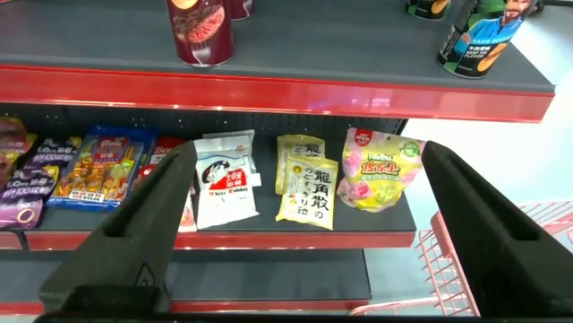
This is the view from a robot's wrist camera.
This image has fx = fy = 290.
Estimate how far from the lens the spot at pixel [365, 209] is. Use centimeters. 71.6 cm
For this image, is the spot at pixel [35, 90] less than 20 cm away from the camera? no
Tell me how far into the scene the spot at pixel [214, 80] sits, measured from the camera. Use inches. 12.8 in
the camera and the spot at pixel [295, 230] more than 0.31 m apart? yes
